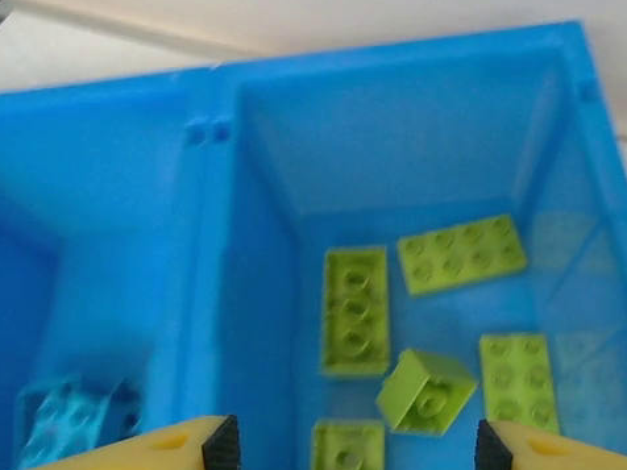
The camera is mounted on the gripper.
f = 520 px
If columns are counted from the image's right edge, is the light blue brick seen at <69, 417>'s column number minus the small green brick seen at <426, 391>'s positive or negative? positive
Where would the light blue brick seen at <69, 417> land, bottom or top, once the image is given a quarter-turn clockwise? top
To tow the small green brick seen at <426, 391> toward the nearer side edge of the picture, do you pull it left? no
